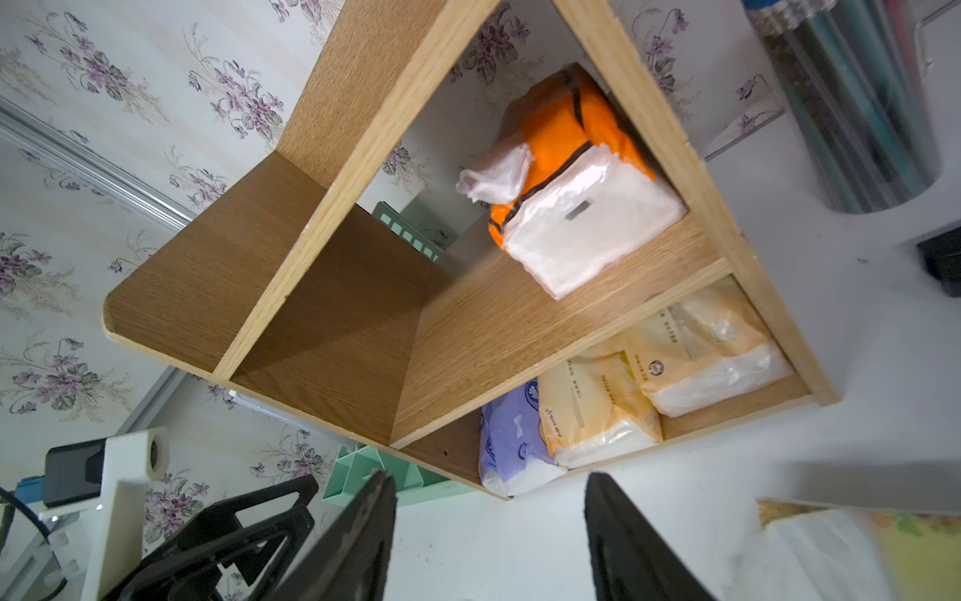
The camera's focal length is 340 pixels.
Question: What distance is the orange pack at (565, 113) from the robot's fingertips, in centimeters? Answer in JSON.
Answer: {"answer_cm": 18.7}

